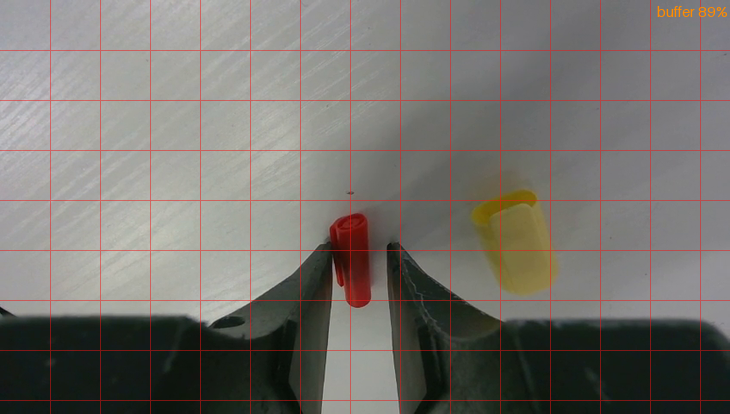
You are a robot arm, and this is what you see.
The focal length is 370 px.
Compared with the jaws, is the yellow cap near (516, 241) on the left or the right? right
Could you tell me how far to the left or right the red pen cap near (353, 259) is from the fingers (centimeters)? left by 0.2 centimetres
